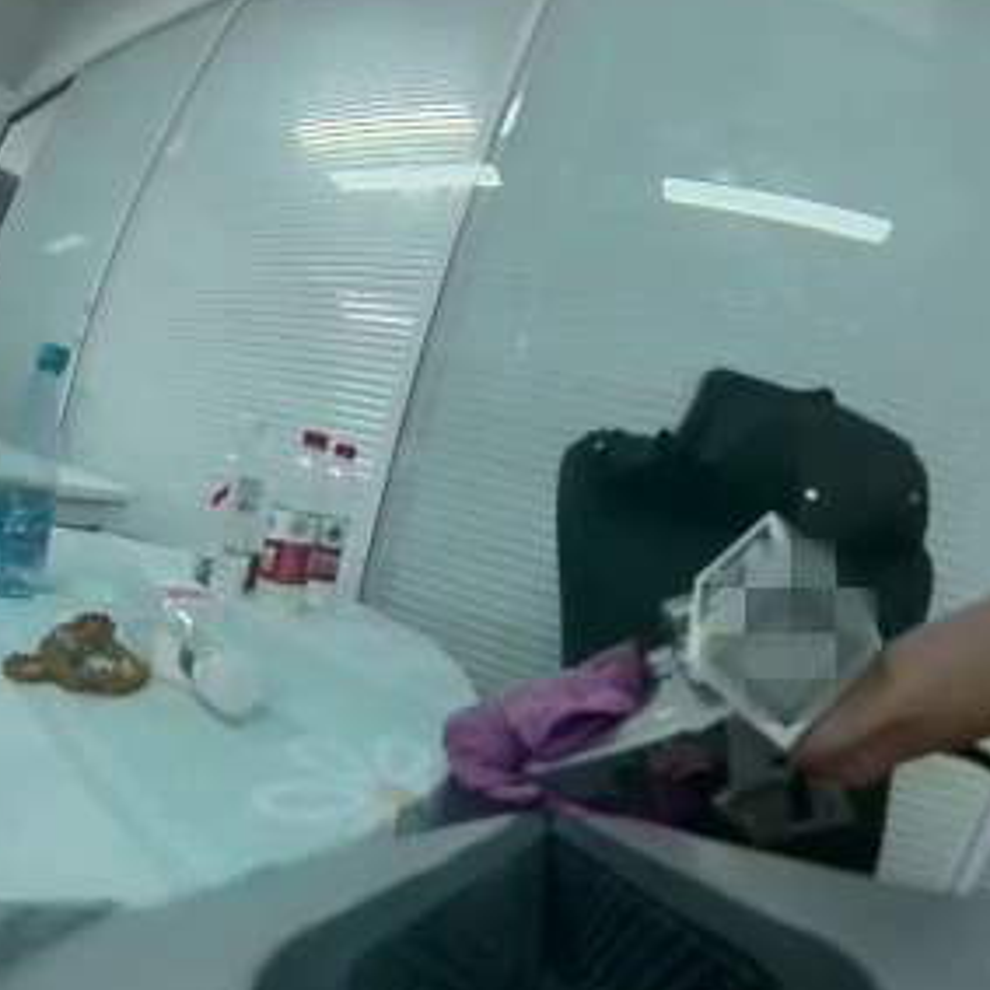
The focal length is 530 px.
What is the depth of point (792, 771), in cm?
22.5
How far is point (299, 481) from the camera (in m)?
0.64
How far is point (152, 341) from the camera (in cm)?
109.9
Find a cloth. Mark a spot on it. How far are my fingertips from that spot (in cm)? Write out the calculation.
Where the fingertips would meet: pixel (557, 800), depth ≈ 11.0 cm
Cloth: pixel (547, 718), depth ≈ 27.1 cm
Forward = object depth - fingertip depth = 27.1 - 11.0 = 16.1 cm
Right of the fingertips ≈ 0.6 cm
Down from the fingertips ≈ 3.2 cm
Straight-line distance = sqrt(forward^2 + right^2 + down^2) = sqrt(16.1^2 + 0.6^2 + 3.2^2) = 16.4 cm
